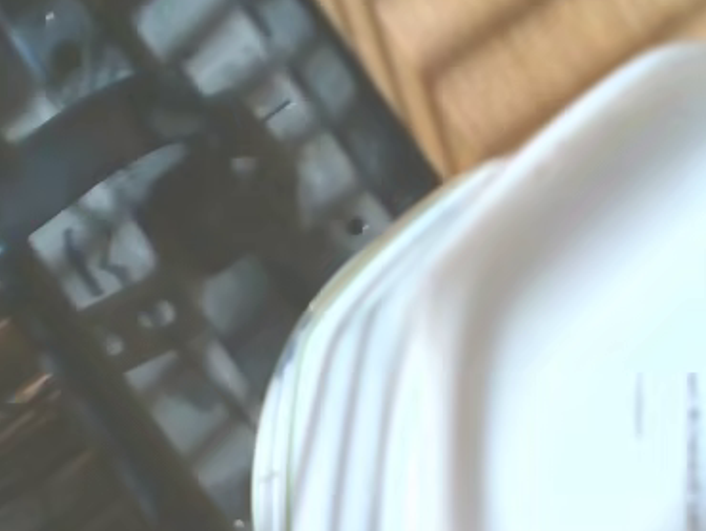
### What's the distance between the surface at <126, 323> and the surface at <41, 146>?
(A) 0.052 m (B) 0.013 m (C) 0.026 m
(A)

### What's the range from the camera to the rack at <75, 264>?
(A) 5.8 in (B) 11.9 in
(B)

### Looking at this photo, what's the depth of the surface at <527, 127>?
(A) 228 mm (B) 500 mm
(A)

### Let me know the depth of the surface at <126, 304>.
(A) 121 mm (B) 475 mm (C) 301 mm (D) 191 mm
(C)

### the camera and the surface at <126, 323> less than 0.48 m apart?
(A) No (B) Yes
(B)

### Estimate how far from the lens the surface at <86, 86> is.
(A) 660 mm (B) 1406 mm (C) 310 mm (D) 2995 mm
(C)

